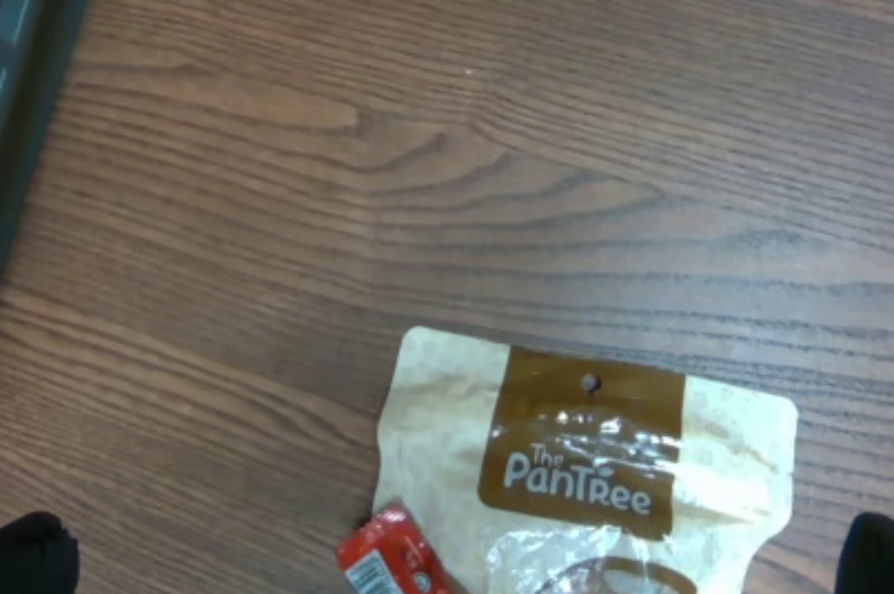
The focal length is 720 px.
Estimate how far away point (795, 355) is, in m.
0.279
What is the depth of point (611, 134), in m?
0.298
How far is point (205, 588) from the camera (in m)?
0.304
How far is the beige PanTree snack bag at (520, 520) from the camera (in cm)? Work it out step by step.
Physical size ≈ 14.7 cm
Edges: (376, 495), (750, 560)
Size in pixels = sqrt((750 - 376)^2 + (560 - 495)^2) = 380 px
Distance = focal length * physical size / size in pixels = 720 * 14.7 / 380 = 27.9 cm
